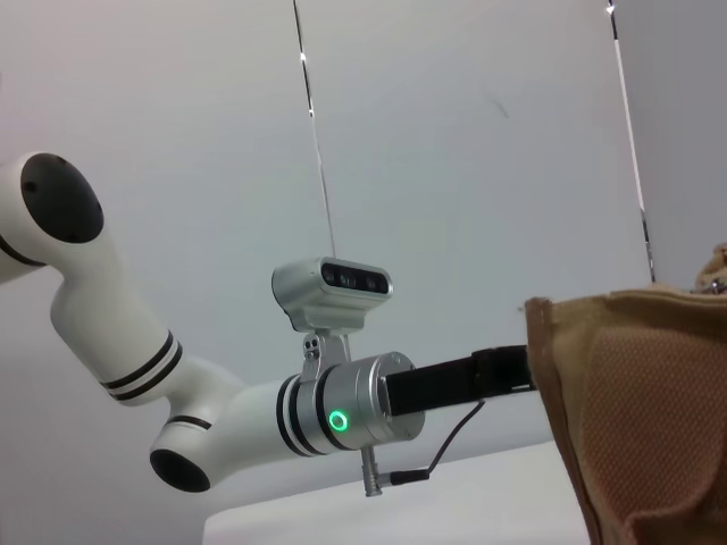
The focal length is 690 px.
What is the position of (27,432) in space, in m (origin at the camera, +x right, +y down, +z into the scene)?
(-0.394, 0.182, 0.798)

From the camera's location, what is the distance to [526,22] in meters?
0.899

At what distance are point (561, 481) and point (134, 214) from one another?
22.78 inches

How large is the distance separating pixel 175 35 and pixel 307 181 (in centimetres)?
23.5

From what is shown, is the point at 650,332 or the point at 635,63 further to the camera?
the point at 635,63

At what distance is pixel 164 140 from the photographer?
0.836m

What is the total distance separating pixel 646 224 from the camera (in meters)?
0.912

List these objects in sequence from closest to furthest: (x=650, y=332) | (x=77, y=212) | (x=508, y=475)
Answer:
(x=650, y=332), (x=77, y=212), (x=508, y=475)

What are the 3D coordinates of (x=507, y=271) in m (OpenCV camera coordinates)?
(0.175, -0.003, 0.884)

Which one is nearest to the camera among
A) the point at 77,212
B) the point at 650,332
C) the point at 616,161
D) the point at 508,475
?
the point at 650,332

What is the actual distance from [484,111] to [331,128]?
199 mm

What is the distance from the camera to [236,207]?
2.774 ft

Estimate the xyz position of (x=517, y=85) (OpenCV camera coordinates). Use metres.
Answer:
(0.189, -0.244, 0.894)

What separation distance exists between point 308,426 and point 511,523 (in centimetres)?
27.3

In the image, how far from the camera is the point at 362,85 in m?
0.870

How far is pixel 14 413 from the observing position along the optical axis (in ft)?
2.613

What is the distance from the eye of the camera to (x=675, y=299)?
25.0cm

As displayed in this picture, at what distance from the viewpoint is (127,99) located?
0.831 metres

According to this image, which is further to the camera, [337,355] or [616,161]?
[616,161]

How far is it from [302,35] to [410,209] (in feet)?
0.836

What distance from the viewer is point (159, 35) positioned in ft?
2.753

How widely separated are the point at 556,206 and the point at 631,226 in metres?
0.105
